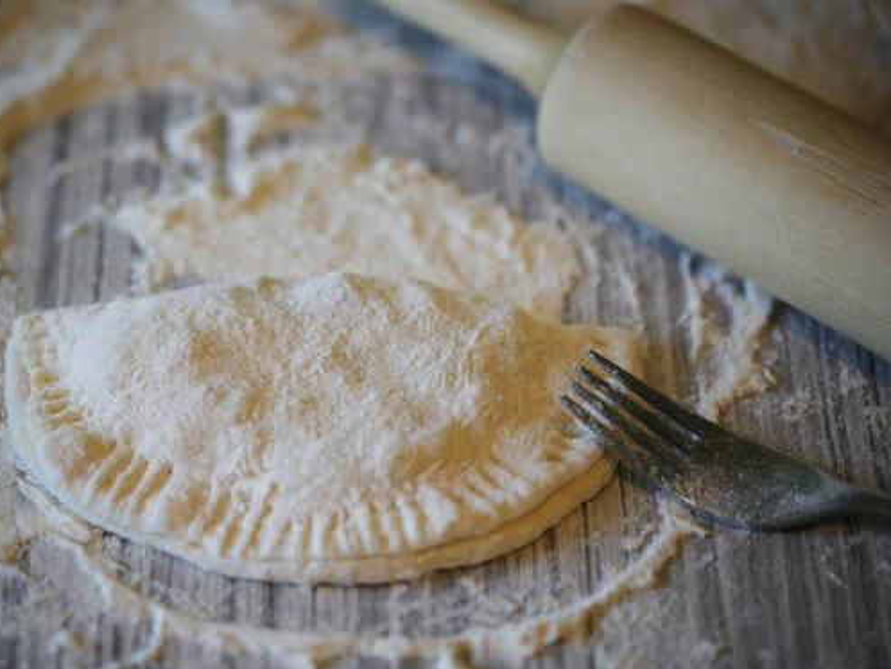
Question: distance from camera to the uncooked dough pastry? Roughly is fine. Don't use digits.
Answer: four hundred two millimetres

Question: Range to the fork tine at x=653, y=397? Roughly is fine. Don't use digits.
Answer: four hundred twelve millimetres

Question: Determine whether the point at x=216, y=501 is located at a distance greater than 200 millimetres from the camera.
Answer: yes

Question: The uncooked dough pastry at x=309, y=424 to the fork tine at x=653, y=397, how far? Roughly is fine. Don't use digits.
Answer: ninety-one millimetres

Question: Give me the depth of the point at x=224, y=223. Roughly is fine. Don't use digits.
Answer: four hundred seventy-nine millimetres

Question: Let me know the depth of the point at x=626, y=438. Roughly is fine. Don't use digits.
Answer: four hundred seven millimetres

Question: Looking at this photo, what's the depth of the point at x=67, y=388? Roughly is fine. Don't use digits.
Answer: four hundred nineteen millimetres

